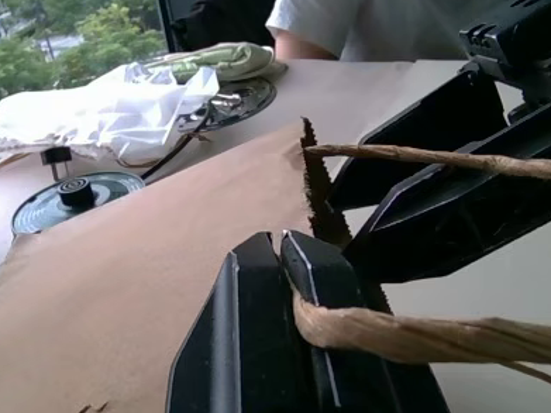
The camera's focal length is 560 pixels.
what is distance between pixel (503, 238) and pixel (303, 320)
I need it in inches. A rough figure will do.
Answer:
3 inches.
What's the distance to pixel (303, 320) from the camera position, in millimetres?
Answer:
66 millimetres.
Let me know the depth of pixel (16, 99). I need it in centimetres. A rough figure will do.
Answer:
61 centimetres.
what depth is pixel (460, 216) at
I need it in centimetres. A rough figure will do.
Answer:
13 centimetres.
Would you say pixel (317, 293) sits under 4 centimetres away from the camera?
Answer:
No.
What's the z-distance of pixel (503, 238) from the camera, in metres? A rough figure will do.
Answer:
0.14 metres.
